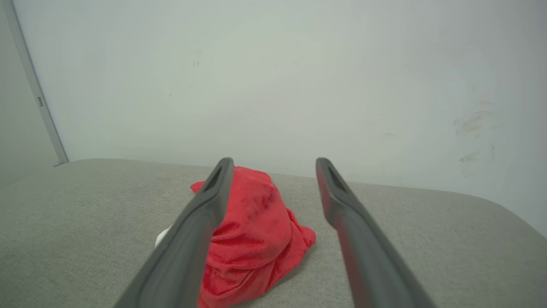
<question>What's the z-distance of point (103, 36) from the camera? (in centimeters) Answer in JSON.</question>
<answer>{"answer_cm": 64.6}</answer>
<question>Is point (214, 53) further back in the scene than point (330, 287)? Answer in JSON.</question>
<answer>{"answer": true}</answer>
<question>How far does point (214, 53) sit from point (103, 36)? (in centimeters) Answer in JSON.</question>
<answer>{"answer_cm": 39.5}</answer>
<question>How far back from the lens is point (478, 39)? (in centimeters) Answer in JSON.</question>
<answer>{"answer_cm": 43.7}</answer>
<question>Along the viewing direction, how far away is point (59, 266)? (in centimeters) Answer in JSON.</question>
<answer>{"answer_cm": 25.0}</answer>
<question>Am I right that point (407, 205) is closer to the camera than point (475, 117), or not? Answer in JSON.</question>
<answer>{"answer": true}</answer>
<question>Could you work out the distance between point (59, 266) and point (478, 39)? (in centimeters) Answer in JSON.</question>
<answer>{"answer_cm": 85.6}</answer>
